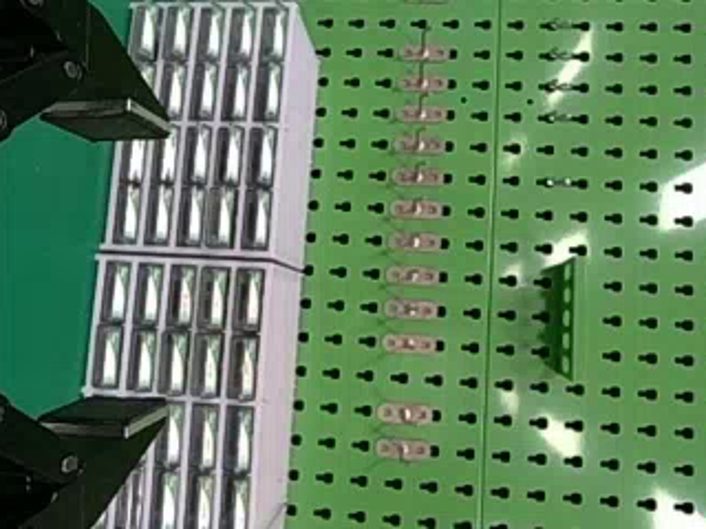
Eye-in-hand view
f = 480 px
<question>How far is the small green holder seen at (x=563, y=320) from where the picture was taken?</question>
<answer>approximately 25.1 in</answer>
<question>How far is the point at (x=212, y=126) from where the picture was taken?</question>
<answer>approximately 23.9 in</answer>
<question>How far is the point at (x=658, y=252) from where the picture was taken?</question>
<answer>approximately 26.0 in</answer>
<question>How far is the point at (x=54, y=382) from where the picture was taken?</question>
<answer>approximately 21.3 in</answer>
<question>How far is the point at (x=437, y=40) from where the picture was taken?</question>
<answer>approximately 29.2 in</answer>
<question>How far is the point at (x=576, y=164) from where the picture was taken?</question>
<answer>approximately 27.2 in</answer>
